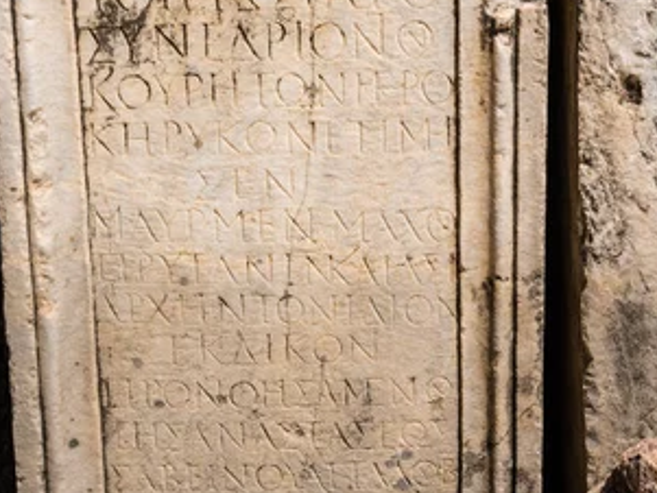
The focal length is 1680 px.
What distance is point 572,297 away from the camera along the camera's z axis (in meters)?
3.55

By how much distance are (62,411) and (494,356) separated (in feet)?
3.03

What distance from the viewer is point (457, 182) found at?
3442mm

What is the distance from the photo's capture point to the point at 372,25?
335cm

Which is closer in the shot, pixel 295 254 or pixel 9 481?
pixel 295 254

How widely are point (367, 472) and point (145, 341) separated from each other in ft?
1.83

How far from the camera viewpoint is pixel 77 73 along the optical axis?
3400mm

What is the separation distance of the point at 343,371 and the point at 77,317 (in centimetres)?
57

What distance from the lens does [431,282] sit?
11.5ft

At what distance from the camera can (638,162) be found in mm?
3337

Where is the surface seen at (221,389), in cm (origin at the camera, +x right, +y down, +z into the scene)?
(-23, 30, 360)

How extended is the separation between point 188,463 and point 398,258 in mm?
650

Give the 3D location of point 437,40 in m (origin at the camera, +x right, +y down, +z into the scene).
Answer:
(0.22, -0.41, 3.35)

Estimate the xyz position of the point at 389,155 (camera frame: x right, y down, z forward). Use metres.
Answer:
(0.12, -0.18, 3.43)

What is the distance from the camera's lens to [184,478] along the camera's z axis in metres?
3.67

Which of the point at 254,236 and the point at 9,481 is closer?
the point at 254,236

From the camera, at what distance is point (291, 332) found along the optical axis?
11.7ft

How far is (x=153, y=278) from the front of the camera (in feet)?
11.6

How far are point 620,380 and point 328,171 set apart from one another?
740mm

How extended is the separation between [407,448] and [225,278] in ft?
1.78

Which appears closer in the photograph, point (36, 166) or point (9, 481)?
point (36, 166)
